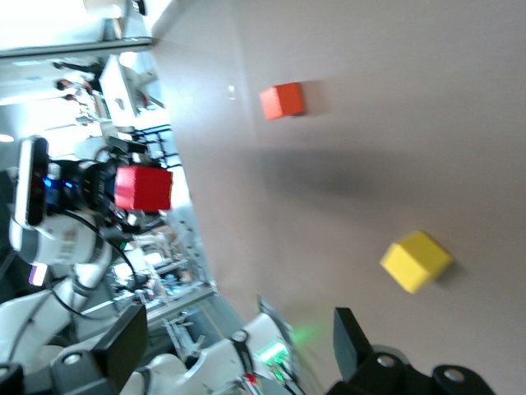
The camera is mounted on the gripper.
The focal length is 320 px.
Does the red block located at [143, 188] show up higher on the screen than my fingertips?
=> Yes.
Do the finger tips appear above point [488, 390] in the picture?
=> Yes.
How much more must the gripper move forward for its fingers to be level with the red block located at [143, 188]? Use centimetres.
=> 16.7 cm or so.
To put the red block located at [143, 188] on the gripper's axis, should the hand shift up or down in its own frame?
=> In the gripper frame, the vertical direction toward the red block located at [143, 188] is up.
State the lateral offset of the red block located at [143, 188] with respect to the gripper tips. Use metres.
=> For the red block located at [143, 188]: 0.111 m to the left.
